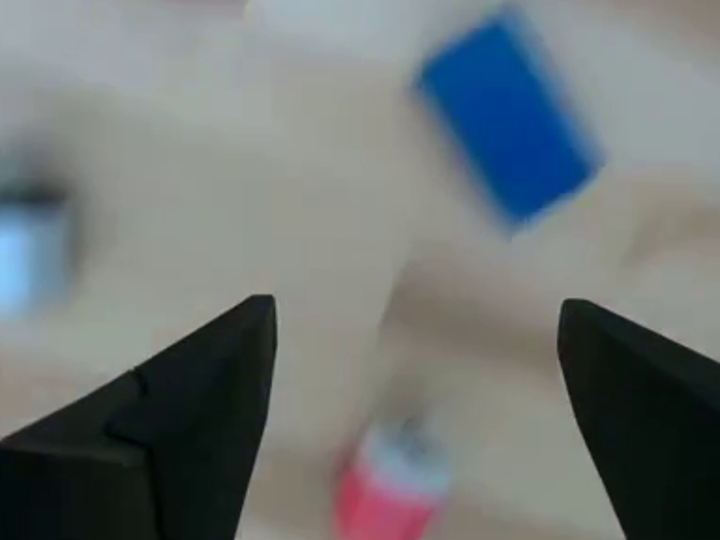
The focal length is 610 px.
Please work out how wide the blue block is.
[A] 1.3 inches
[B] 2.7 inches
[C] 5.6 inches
[A]
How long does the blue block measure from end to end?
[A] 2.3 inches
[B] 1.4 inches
[A]
